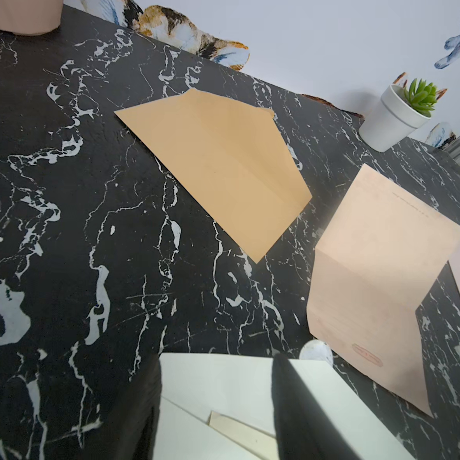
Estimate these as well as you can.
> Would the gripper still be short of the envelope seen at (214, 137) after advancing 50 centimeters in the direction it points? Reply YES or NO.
NO
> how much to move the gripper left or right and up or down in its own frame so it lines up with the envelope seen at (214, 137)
0.5 centimeters left; 2.6 centimeters up
